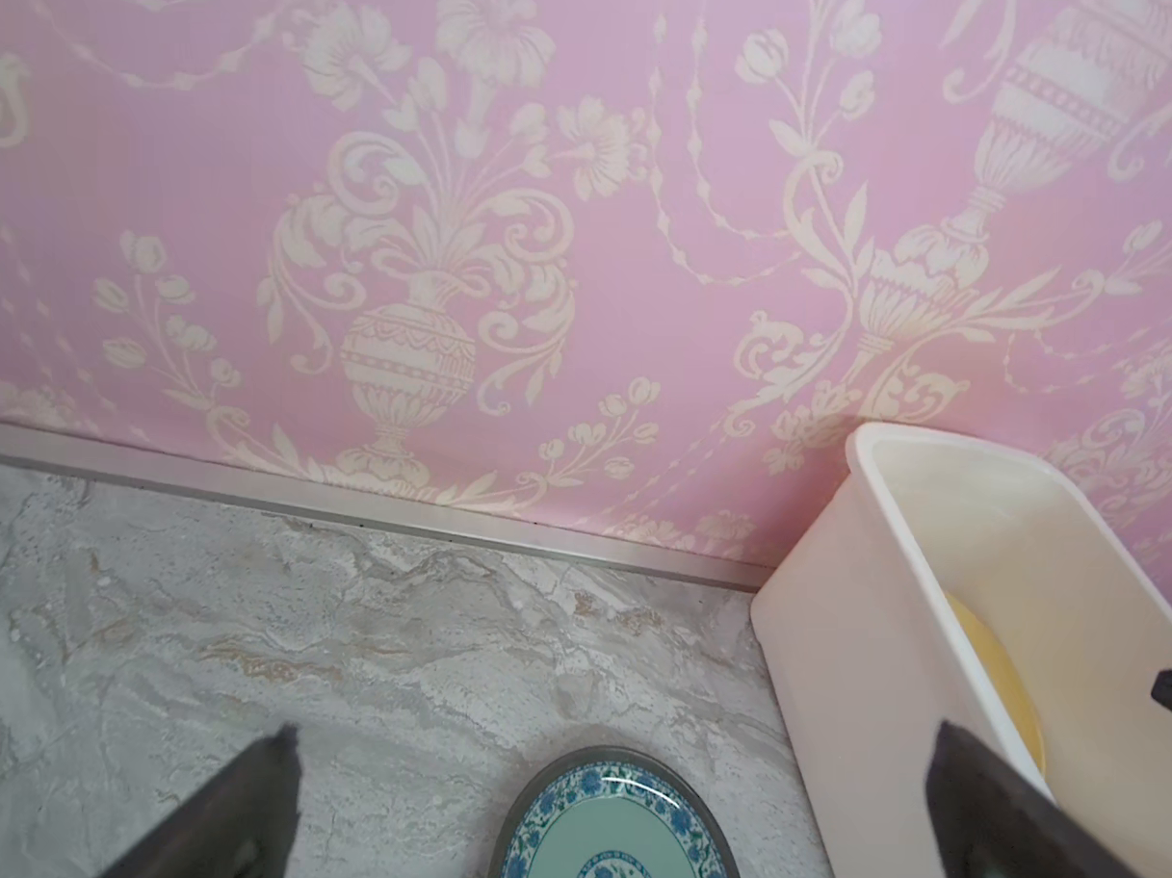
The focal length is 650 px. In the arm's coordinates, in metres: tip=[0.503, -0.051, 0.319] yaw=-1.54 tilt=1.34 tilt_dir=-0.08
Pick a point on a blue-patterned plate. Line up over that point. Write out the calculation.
Blue-patterned plate: pixel (612, 876)
Going straight down, the gripper lands: below the picture
Offset right in the picture: about 0.133 m
Offset up in the picture: about 0.069 m
Picture right, in the arm's axes = (cos(yaw), sin(yaw)) = (cos(-1.54), sin(-1.54)) = (0.031, -1.000)
Picture up, in the arm's axes = (-sin(yaw), cos(yaw)) = (1.000, 0.031)
Move = offset right * picture right + offset up * picture up = 0.133 * (0.031, -1.000) + 0.069 * (1.000, 0.031) = (0.073, -0.131) m
New position = tip + move = (0.503, -0.051) + (0.073, -0.131) = (0.576, -0.182) m
Distance to move = sqrt(0.073^2 + (-0.131)^2) = 0.150 m
Lined up before moving (within 0.02 m)? 0.150 >= 0.02, so no
